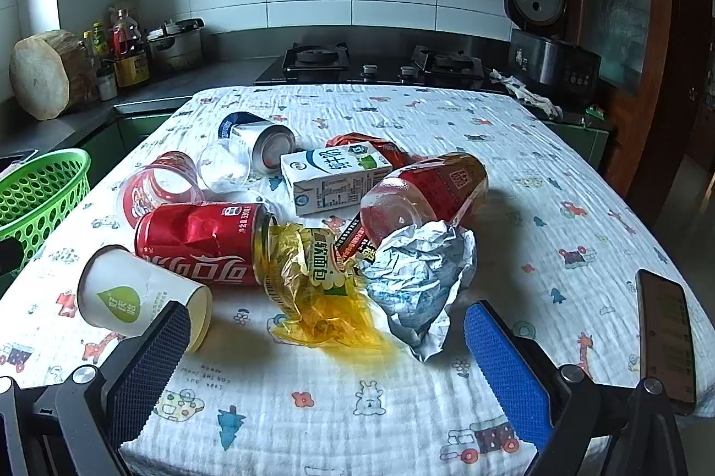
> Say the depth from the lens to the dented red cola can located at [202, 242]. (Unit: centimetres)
23.8
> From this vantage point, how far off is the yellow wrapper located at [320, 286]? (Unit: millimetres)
210
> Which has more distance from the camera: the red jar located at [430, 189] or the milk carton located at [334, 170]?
milk carton
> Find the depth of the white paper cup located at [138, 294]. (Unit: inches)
7.5
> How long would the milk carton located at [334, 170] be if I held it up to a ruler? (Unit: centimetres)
11.1
